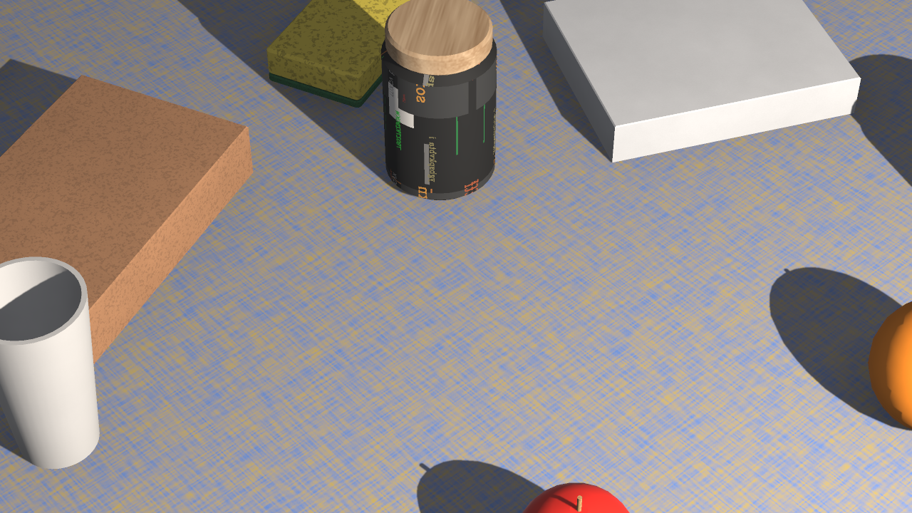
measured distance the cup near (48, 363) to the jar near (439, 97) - 11.9 in
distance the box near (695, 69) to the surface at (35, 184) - 17.6 in
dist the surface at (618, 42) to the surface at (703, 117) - 3.6 in
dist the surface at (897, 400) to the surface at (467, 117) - 12.5 in
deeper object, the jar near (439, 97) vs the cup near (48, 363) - The jar
